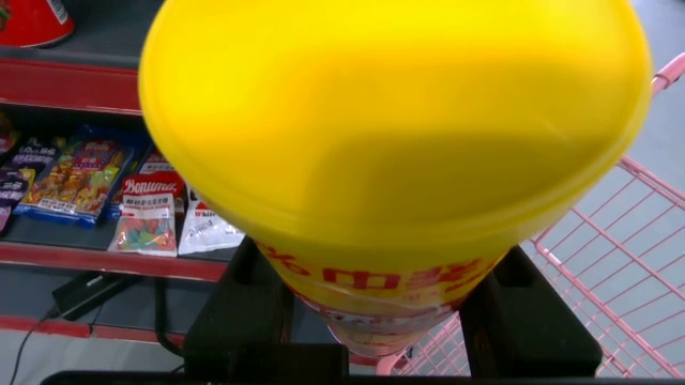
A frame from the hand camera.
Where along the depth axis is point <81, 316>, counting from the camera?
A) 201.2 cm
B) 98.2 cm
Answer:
B
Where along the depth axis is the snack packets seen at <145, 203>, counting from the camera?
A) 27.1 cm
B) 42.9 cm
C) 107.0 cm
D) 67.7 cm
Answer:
D
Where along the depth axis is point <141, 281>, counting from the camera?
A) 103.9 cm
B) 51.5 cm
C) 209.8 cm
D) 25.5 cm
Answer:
A
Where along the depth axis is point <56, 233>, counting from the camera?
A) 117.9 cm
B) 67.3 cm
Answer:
B
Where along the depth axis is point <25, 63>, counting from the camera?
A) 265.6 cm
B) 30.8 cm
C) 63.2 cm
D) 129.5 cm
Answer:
B
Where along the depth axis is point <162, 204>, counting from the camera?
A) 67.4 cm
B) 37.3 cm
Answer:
A
